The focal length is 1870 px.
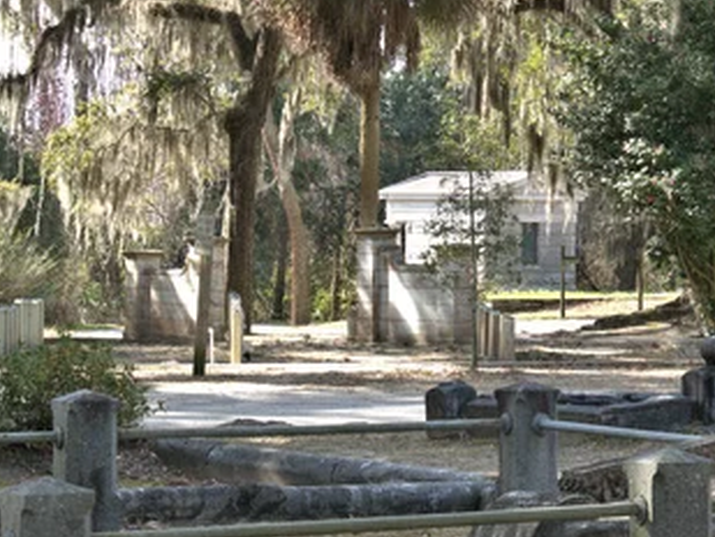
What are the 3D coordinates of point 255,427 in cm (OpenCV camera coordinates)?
(-57, 90, 1065)

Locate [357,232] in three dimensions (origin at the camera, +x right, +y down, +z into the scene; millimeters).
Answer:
(1, -625, 32618)

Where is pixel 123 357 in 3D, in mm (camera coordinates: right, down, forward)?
(-3691, 1407, 29914)

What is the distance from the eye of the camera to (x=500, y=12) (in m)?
32.3

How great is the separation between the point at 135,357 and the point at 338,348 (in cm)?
343

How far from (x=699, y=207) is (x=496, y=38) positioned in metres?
8.84

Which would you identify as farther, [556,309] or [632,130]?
[556,309]

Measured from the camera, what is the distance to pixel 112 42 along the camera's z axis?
3164 cm

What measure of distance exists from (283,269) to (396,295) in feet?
69.7

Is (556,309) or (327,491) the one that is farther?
(556,309)

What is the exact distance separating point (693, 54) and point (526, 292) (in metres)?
27.5

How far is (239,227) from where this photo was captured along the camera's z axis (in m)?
31.7

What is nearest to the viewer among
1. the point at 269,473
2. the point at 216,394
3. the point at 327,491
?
the point at 327,491

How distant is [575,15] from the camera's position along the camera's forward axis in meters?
31.8

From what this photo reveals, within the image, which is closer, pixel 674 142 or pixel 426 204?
pixel 674 142

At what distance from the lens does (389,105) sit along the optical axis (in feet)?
218

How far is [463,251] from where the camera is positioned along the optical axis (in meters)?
27.8

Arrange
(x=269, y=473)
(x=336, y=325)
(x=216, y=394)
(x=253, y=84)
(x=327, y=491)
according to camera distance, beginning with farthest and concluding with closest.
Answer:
(x=336, y=325)
(x=253, y=84)
(x=216, y=394)
(x=269, y=473)
(x=327, y=491)

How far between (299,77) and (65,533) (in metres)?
26.5

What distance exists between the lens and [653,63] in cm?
2596

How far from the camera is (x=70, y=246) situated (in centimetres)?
4386

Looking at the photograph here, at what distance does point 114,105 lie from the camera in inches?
1379

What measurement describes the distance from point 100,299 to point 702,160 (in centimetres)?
2831
